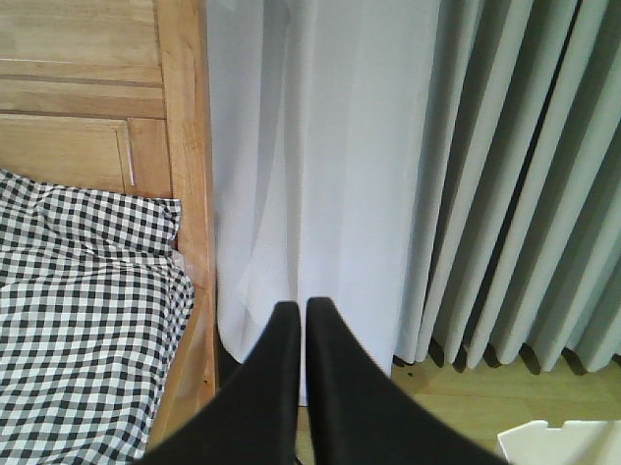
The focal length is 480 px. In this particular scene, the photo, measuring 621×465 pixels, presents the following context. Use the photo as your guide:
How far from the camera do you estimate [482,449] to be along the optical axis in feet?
0.207

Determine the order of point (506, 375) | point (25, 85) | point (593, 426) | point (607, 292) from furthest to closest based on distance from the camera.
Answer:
point (506, 375), point (607, 292), point (25, 85), point (593, 426)

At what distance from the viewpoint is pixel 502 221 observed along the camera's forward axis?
112.3cm

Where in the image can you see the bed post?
(185, 193)

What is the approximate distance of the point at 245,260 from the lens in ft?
3.370

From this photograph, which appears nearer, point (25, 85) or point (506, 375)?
point (25, 85)

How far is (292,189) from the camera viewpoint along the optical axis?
933mm

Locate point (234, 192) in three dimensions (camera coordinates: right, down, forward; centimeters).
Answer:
(-15.3, -8.0, 97.5)

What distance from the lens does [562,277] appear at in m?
1.265

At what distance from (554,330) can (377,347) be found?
20.78 inches

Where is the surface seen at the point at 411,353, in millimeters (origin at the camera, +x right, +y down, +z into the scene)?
(267, 322, 1319)

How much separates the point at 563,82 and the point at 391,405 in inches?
40.92

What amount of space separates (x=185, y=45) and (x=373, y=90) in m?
0.341

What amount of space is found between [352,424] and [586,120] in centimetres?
113.8

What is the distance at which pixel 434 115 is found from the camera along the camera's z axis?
993 millimetres

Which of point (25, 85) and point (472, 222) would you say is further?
point (472, 222)

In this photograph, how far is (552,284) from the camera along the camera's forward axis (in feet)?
4.244

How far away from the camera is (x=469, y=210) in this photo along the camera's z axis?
111.3cm
